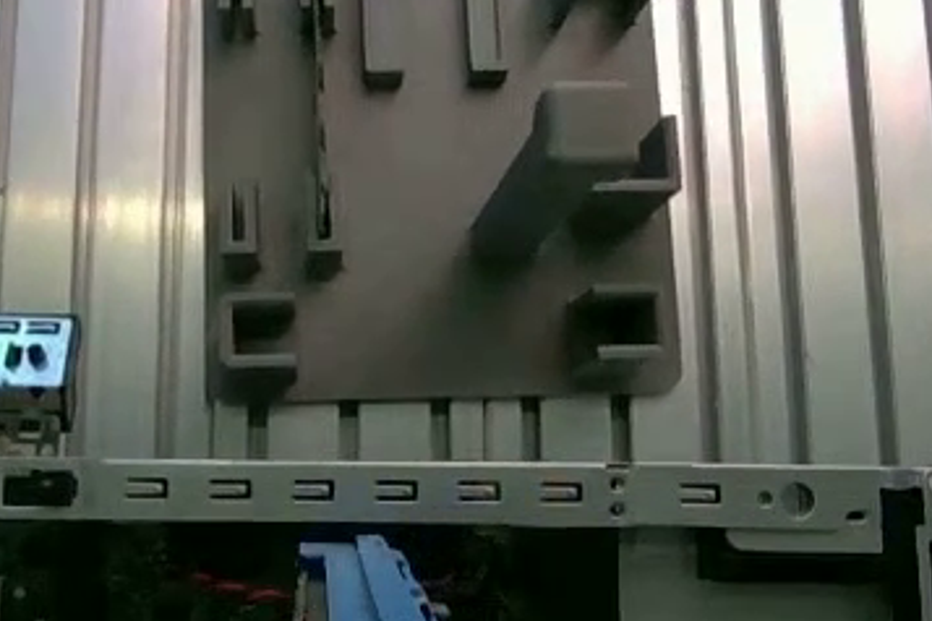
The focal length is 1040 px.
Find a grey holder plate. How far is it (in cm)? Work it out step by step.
Position in the image: (411, 90)
Edges: (204, 163), (677, 153)
Size in pixels = sqrt((677 - 204)^2 + (163 - 153)^2) = 473 px
Real size ≈ 20.2 cm
Depth = focal length * real size / size in pixels = 1040 * 20.2 / 473 = 44.4 cm
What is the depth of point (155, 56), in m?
0.474
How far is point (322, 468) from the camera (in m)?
0.274
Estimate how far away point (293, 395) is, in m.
0.445
